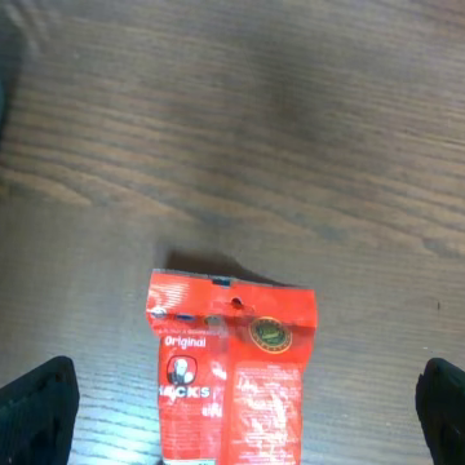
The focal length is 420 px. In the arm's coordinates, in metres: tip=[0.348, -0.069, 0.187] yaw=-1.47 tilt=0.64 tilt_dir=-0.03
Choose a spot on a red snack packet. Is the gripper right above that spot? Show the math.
Red snack packet: at (234, 327)
Where the gripper would land: (216, 336)
Offset right in the picture ~ 0.011 m
Offset up in the picture ~ 0.005 m
Picture right, in the arm's axes = (cos(yaw), sin(yaw)) = (cos(-1.47), sin(-1.47)) = (0.101, -0.995)
Picture up, in the arm's axes = (-sin(yaw), cos(yaw)) = (0.995, 0.101)
Move = offset right * picture right + offset up * picture up = 0.011 * (0.101, -0.995) + 0.005 * (0.995, 0.101) = (0.006, -0.010) m
Goal = tip + move = (0.348, -0.069) + (0.006, -0.010) = (0.354, -0.079) m
Distance to move = sqrt(0.006**2 + (-0.010)**2) = 0.012 m
Lined up (within 0.02 m)? 0.012 < 0.02, so yes
